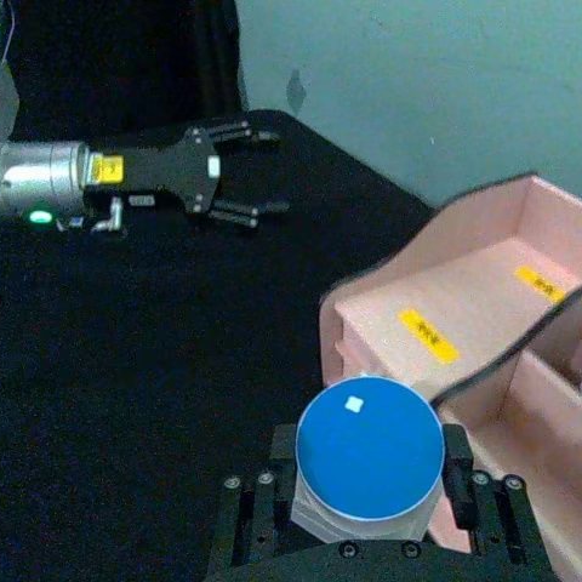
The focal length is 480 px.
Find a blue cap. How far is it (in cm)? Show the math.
Pixel: (369, 451)
Edges: (296, 448), (443, 448)
Apparent size = 443 − 296 = 147 px
Physical size ≈ 4.6 cm
Distance = focal length × physical size ÷ apparent size = 480 × 4.6 ÷ 147 = 15.0 cm
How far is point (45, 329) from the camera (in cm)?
42.2
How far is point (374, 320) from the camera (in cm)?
31.6
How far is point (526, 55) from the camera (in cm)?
42.0
